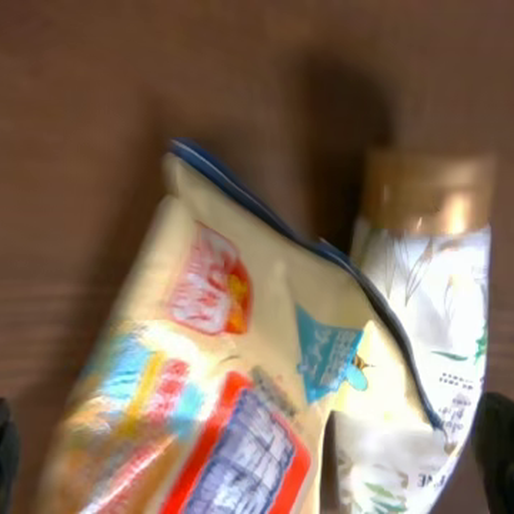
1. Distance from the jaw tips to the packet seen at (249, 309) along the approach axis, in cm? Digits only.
6.1
